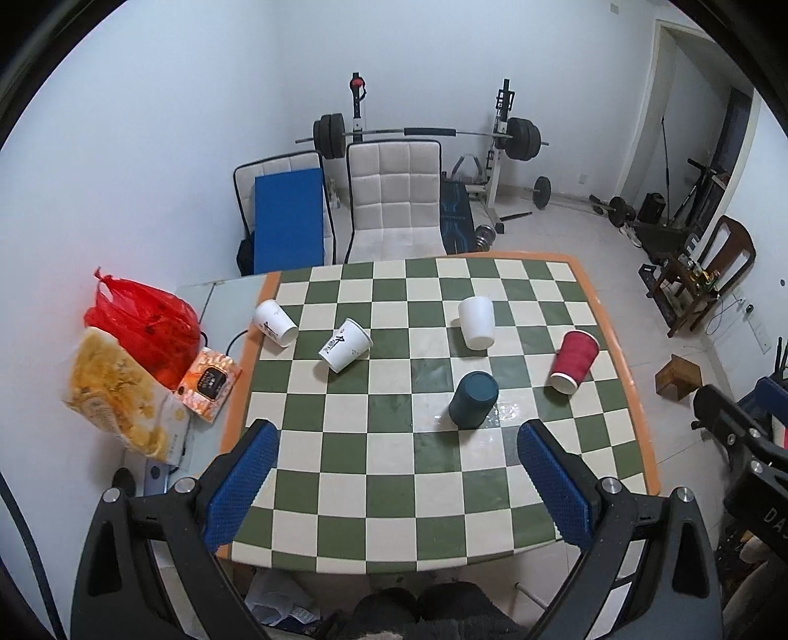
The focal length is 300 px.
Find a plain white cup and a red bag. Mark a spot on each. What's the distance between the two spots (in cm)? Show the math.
Plain white cup: pixel (477, 318), depth ≈ 56.5 cm
Red bag: pixel (151, 323), depth ≈ 47.5 cm
Gap in the image plane ≈ 65.9 cm
Depth gap = 56.5 - 47.5 = 9.0 cm
Distance = √(gap in the image plane² + depth gap²) = √(65.9² + 9.0²) = 66.5 cm
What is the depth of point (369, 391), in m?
0.55
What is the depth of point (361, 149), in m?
1.06
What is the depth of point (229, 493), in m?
0.07
